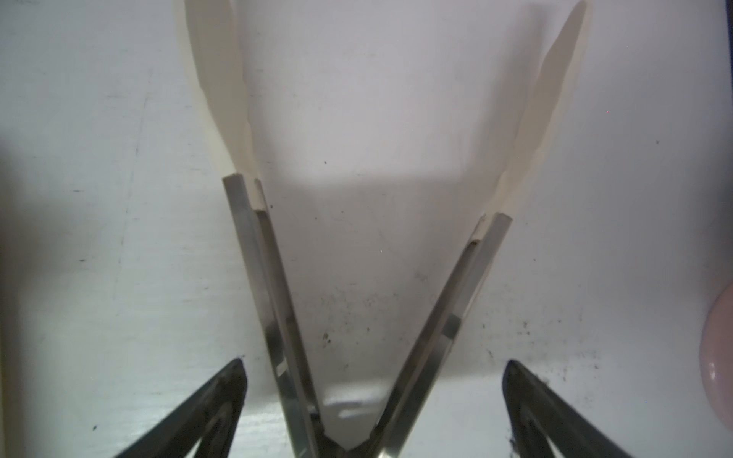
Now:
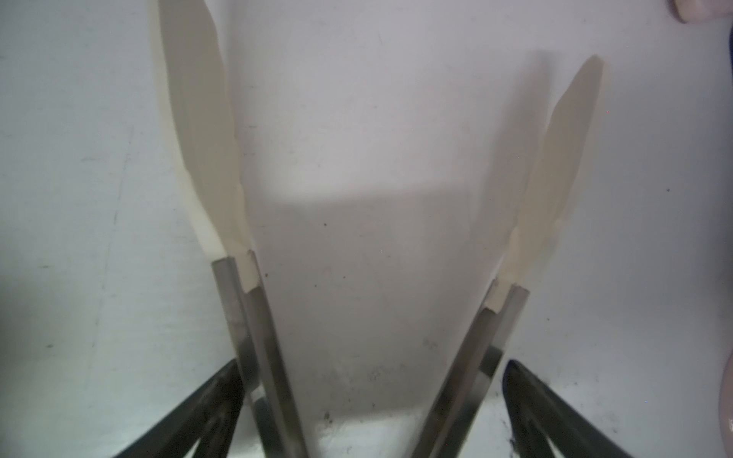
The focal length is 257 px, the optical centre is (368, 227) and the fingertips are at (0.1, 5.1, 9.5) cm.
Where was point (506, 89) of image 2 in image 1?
[501, 41]
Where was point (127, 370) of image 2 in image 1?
[148, 286]
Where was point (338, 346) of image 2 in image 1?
[336, 274]
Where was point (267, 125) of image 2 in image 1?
[272, 69]
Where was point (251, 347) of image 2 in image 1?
[258, 258]
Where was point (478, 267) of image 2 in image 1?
[467, 208]
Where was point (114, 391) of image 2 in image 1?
[137, 303]
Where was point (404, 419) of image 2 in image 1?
[396, 343]
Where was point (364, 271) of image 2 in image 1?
[361, 207]
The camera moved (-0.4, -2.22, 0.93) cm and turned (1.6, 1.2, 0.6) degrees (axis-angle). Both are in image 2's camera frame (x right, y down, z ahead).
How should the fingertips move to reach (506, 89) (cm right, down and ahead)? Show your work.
Same point in image 1: (501, 41)
Lens distortion: small
With the camera's turn undone = (501, 41) rotated by (-1.6, -1.2, -0.6) degrees = (490, 52)
Disparity in y = 52 − 89 = -37 px
Pixels from centre = 52 − 227 = -175 px
Depth = (focal length × move down − pixels from centre × move ahead) ÷ disparity = (257 × (-2.22) − (-175) × 0.93) ÷ (-37) = (-570.54 − (-162.75)) ÷ (-37) = -407.79 ÷ (-37) = 11.0 cm
Right of the camera ≈ 5.9 cm
Down from the camera ≈ -5.5 cm
From the fingertips = (right, down, depth) − fingertips = (5.9, -5.5, 11.0) − (0.1, 5.1, 9.5) = (5.8, -10.6, 1.5) cm
Is that point where the fingertips would close? no
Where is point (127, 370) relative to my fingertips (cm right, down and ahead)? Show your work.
Same point in image 1: (148, 286)
Lens distortion: small
With the camera's turn undone = (148, 286) rotated by (-1.6, -1.2, -0.6) degrees = (138, 297)
Disparity in y = 297 − 370 = -73 px
Pixels from centre = 297 − 227 = 70 px
Depth = (focal length × move down − pixels from centre × move ahead) ÷ disparity = (257 × (-2.22) − 70 × 0.93) ÷ (-73) = (-570.54 − 65.1) ÷ (-73) = -635.64 ÷ (-73) = 8.7 cm
Right of the camera ≈ -8.2 cm
Down from the camera ≈ 4.5 cm
From the fingertips = (right, down, depth) − fingertips = (-8.2, 4.5, 8.7) − (0.1, 5.1, 9.5) = (-8.3, -0.6, -0.8) cm
Is that point where the fingertips would close? no
